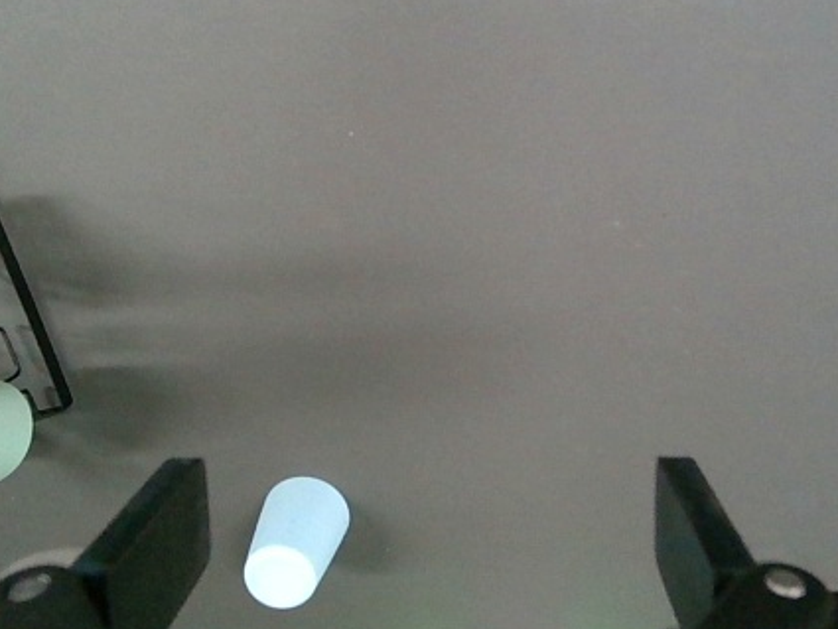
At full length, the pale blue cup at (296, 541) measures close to 0.105 m.
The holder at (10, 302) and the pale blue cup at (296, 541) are 0.308 m apart.
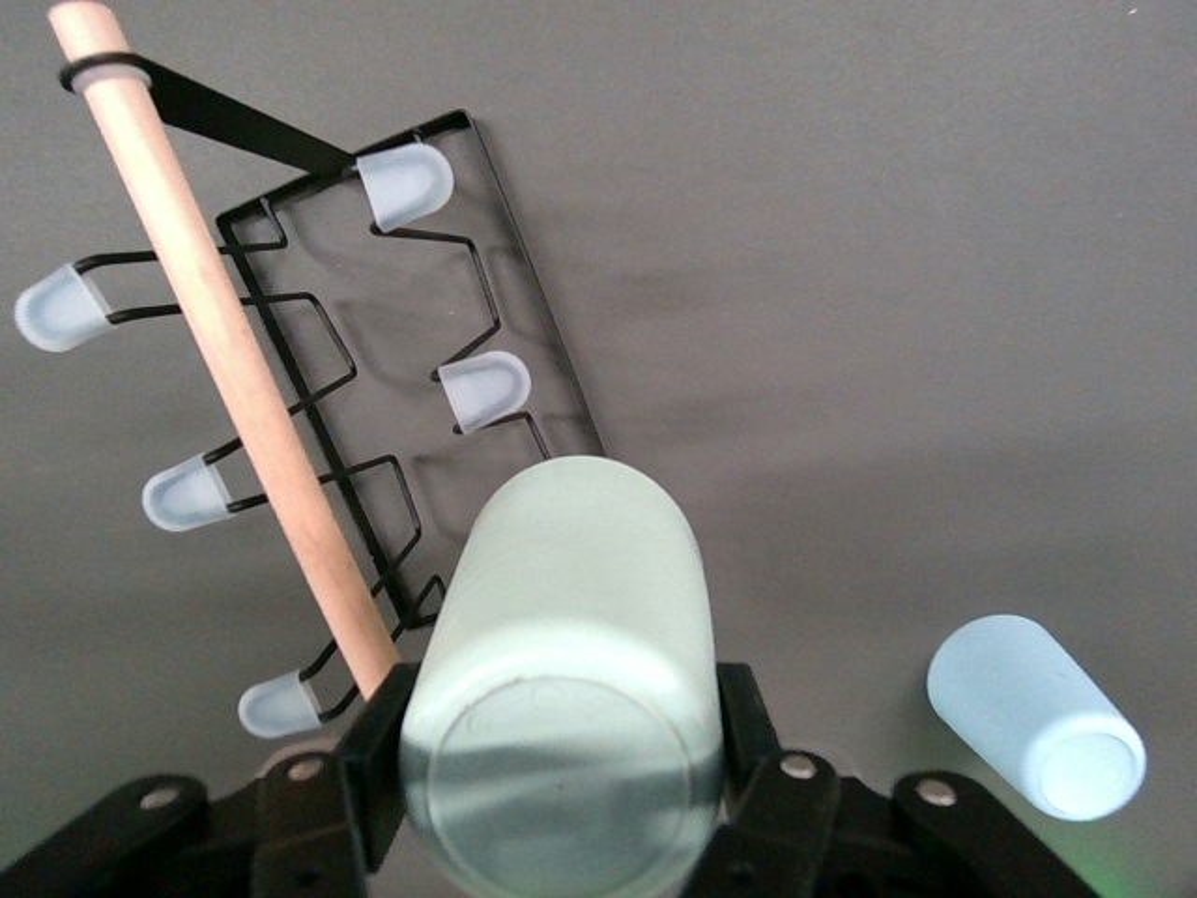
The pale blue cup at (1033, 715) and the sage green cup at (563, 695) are 0.309 m apart.
